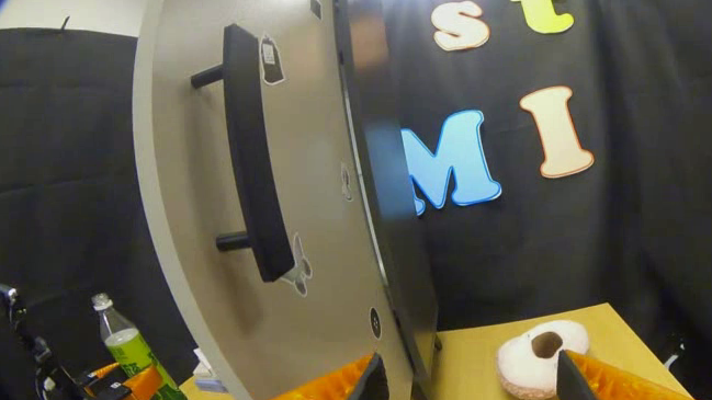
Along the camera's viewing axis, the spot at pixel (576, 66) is 82cm out.
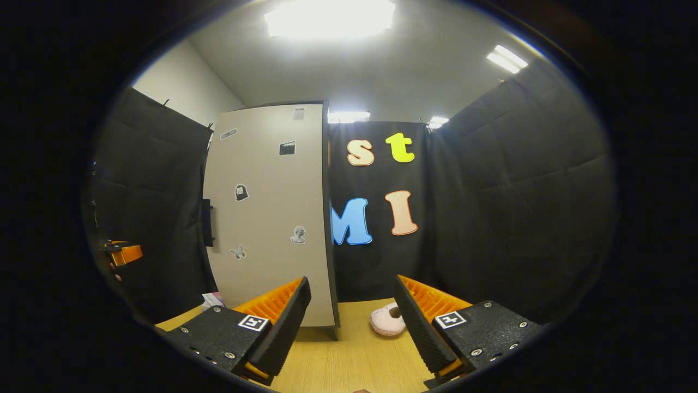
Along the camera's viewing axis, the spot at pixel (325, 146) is 33cm out.
